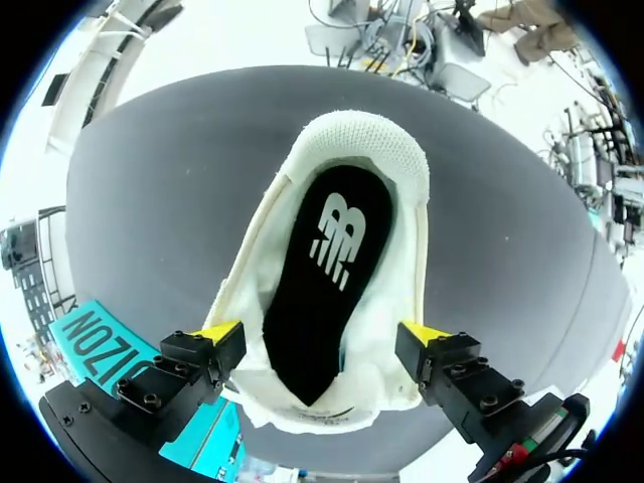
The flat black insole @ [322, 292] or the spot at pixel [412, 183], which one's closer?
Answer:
spot at pixel [412, 183]
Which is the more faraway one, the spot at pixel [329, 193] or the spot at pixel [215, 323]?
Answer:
spot at pixel [329, 193]
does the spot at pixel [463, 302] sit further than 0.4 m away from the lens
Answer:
nope
